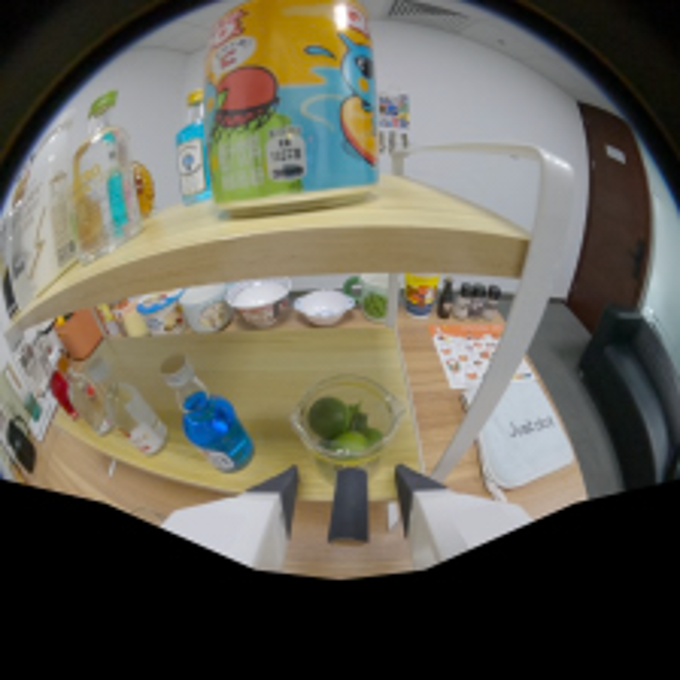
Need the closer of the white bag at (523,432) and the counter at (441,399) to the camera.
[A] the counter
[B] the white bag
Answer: [B]
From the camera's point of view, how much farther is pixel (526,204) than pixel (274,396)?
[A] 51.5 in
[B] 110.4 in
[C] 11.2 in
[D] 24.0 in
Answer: [A]
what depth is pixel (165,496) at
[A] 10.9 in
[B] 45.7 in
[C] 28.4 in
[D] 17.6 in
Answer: [A]
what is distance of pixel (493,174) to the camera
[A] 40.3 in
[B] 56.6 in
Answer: [B]
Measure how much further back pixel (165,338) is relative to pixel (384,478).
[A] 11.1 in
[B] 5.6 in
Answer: [B]
